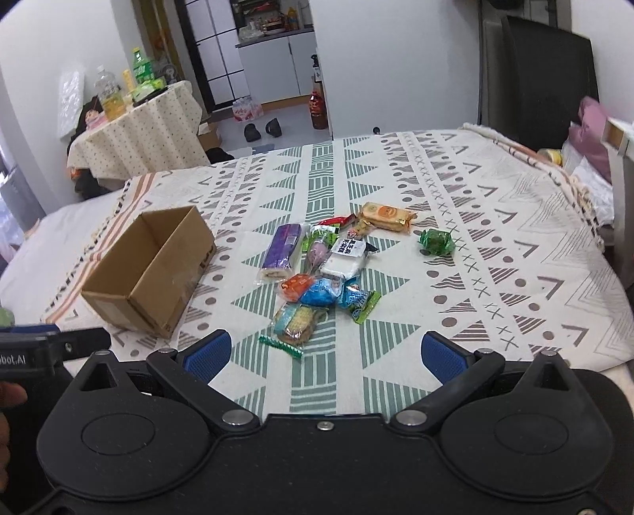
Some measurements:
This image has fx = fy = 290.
**Question:** Which would the camera see as farther away: the spot at pixel (188,308) or the spot at pixel (403,69)?
**Answer:** the spot at pixel (403,69)

**Question:** Not the pixel distance, the real one: how far is the spot at pixel (165,63) from the spot at pixel (449,287)? Use m.
**Answer:** 3.583 meters

**Question:** the depth at the spot at pixel (165,63)? Use m.
**Answer:** 2.384 meters

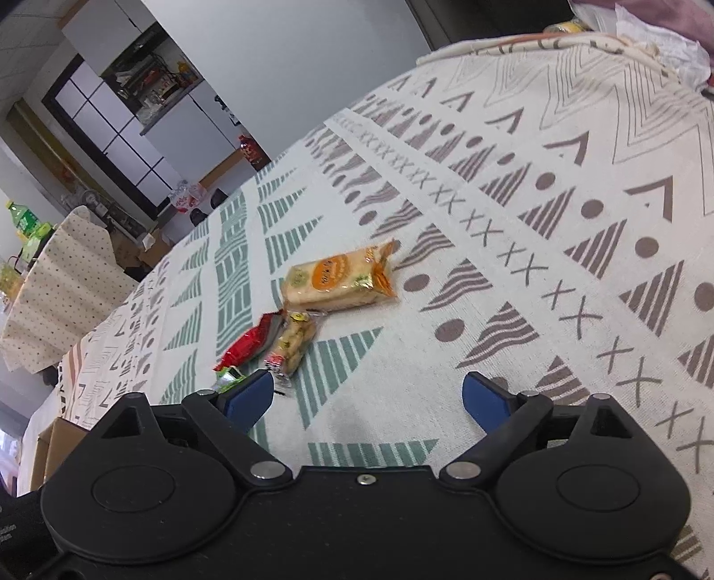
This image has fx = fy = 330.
**Question:** Which would the camera see as farther away: the spot at pixel (565,317) or the spot at pixel (93,218)?
**Answer:** the spot at pixel (93,218)

**Question:** Not the pixel distance, the real one: how far is the spot at pixel (110,349) from the spot at pixel (489,77)? Use m.
**Answer:** 0.761 meters

**Question:** the depth at the spot at pixel (489,77)? Use m.
**Answer:** 0.313 meters

